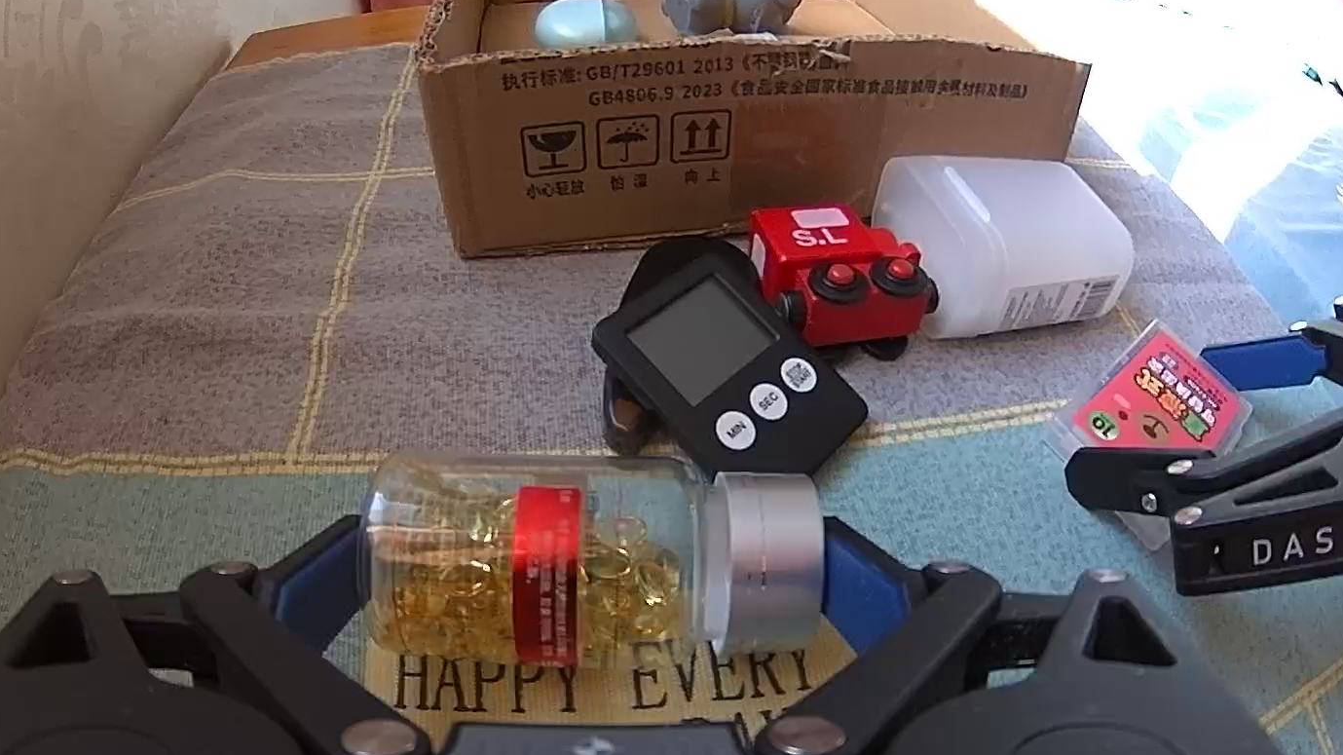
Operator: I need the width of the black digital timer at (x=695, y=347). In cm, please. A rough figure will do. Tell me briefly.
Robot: 7 cm
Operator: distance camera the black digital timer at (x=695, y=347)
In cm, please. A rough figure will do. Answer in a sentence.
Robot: I'd estimate 20 cm.
